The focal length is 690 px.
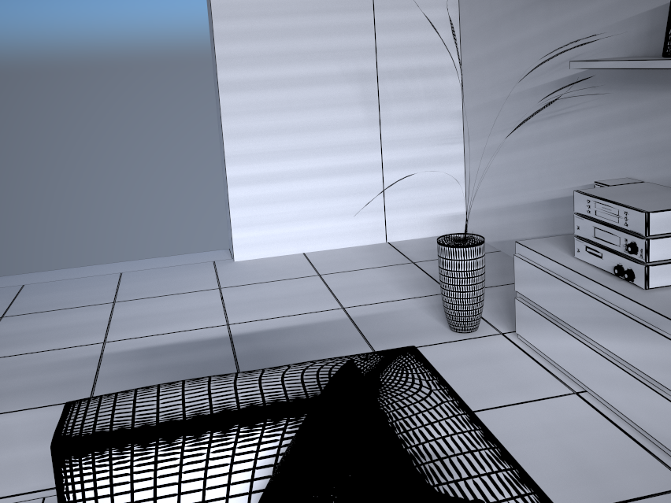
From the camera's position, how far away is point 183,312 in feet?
12.5

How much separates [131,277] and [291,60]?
1742 mm

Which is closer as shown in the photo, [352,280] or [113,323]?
[113,323]

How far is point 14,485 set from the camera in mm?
2350

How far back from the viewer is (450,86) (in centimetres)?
471

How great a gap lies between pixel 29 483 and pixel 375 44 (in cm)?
329

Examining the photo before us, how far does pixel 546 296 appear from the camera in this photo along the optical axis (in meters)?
2.84

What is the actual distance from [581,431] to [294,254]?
262 centimetres

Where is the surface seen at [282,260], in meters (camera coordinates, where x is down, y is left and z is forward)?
(0.06, 0.35, 4.62)

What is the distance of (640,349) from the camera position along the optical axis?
2.29 m

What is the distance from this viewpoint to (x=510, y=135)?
4.15m

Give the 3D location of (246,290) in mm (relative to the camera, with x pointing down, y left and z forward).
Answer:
(224, 515, 4078)

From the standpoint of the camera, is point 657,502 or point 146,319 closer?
point 657,502

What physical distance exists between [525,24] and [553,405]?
2169 millimetres

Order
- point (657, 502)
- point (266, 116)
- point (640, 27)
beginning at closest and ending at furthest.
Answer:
1. point (657, 502)
2. point (640, 27)
3. point (266, 116)

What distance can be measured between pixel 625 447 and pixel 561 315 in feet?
1.84

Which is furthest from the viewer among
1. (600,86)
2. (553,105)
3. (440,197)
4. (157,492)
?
(440,197)

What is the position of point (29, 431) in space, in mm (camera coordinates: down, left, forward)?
(668, 1144, 2676)

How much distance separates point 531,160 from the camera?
3952 millimetres

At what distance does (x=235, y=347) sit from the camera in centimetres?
330

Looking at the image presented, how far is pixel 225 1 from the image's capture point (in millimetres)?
4226

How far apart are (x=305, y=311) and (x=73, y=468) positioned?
7.33ft

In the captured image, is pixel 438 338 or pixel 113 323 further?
pixel 113 323
